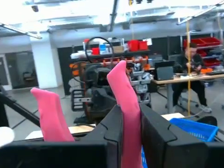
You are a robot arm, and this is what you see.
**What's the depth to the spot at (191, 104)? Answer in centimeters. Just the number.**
312.4

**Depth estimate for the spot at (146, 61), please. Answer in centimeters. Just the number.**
220.5

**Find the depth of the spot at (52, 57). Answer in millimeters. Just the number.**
5020

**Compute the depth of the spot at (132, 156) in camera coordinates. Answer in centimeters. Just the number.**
8.7

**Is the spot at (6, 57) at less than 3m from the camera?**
No

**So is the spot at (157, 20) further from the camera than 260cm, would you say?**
Yes

